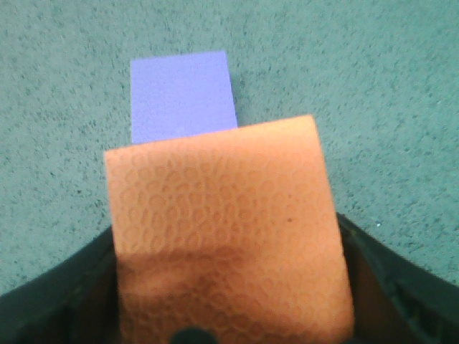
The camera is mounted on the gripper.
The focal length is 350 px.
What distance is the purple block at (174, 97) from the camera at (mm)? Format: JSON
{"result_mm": 208}
